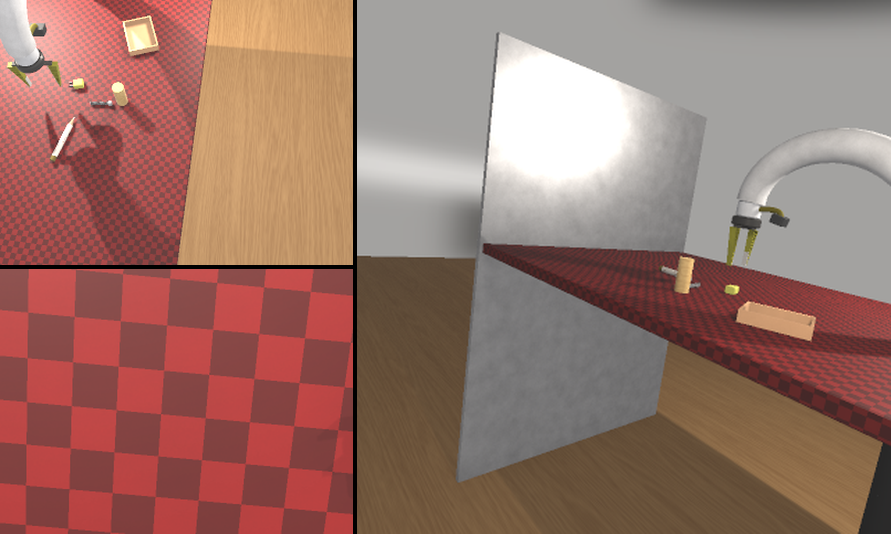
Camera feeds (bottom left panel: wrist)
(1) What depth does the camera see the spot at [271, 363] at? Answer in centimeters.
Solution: Its depth is about 18.5 cm.
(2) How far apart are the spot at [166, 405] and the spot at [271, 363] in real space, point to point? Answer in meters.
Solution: I get 0.038 m.
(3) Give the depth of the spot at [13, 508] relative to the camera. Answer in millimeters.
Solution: Estimated at 207 mm.
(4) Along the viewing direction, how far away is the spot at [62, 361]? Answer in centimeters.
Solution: About 19.1 cm from the camera.
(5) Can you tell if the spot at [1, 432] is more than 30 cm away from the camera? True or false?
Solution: false
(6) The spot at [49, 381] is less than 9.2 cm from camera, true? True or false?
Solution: false
